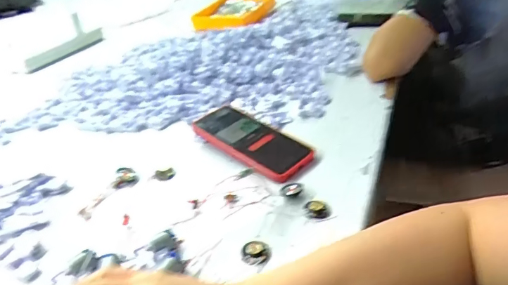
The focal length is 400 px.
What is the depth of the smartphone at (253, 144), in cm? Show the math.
Opposite edges: (200, 117), (301, 170)
Actual size parallel to the image plane: about 14.6 cm
Apparent size = sqrt((301 - 200)^2 + (170 - 117)^2) = 114 px
Distance = focal length * actual size / apparent size = 400 * 14.6 / 114 = 51.2 cm
